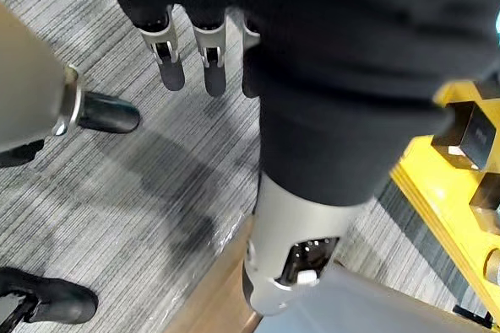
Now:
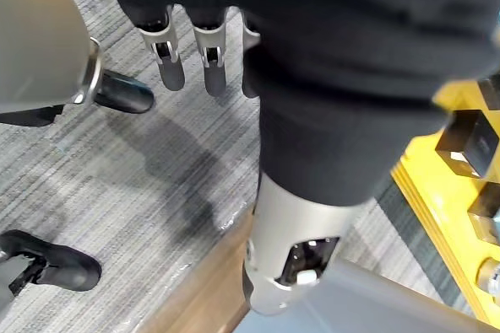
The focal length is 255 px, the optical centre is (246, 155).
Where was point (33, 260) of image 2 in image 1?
[23, 298]
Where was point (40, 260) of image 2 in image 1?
[31, 298]
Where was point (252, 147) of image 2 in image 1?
[246, 157]
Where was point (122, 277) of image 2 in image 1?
[121, 305]
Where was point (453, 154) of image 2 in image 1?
[450, 149]
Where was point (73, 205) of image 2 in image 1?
[63, 234]
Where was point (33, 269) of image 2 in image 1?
[24, 307]
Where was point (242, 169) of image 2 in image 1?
[238, 179]
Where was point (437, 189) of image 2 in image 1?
[437, 184]
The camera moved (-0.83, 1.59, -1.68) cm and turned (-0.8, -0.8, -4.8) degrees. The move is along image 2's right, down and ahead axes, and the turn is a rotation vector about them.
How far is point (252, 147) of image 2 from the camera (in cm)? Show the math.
Same point in image 1: (246, 157)
Lens distortion: small
Corrected for the turn = (246, 157) rotated by (0.8, 0.8, 4.8) degrees = (250, 154)
Disparity in y = 154 - 147 = 7 px, too small to triangulate
Depth ≈ 65.9 cm
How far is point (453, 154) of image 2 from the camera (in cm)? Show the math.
Same point in image 1: (450, 149)
Lens distortion: small
Corrected for the turn = (450, 149) rotated by (0.8, 0.8, 4.8) degrees = (456, 163)
Disparity in y = 163 - 154 = 9 px, too small to triangulate
Depth ≈ 54.8 cm
